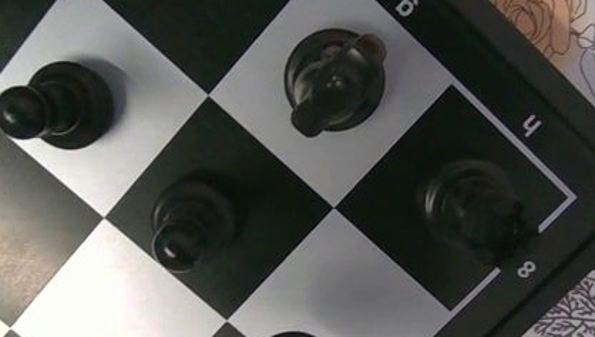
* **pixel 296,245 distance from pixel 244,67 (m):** 0.035
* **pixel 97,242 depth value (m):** 0.120
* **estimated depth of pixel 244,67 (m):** 0.114
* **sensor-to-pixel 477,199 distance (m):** 0.096
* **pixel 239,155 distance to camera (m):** 0.116
